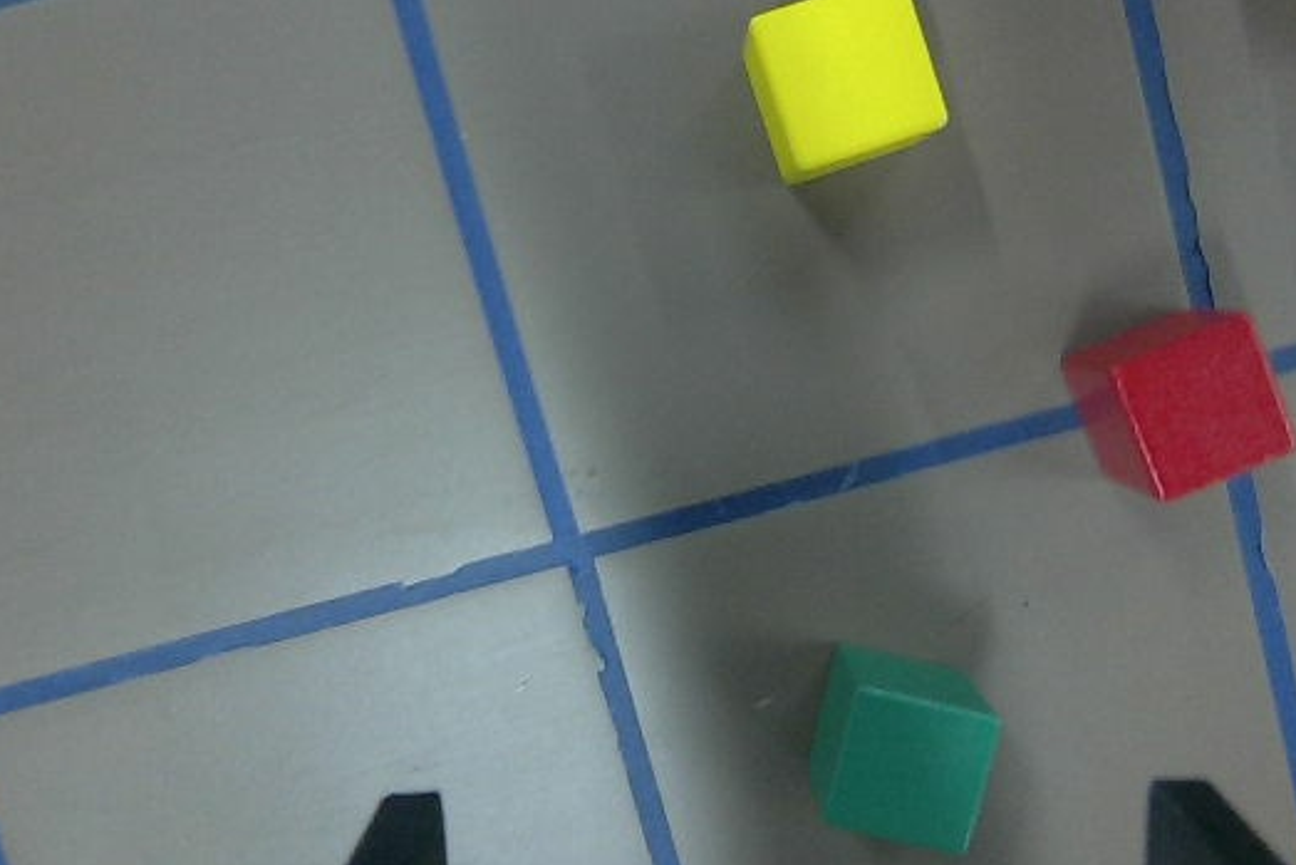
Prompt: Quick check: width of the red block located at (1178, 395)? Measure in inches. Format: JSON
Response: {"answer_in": 2.4}

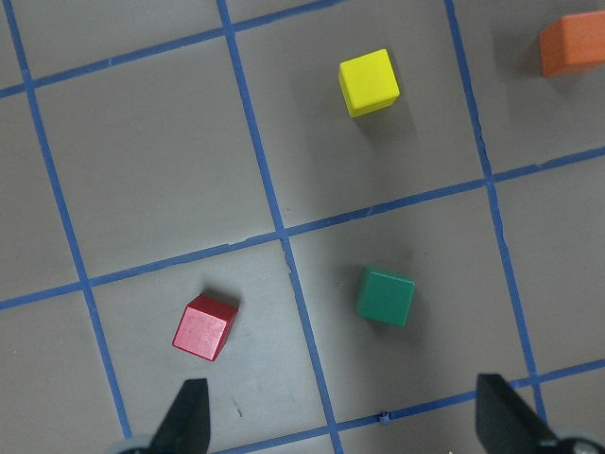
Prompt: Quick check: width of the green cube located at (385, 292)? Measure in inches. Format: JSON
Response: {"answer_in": 2.1}

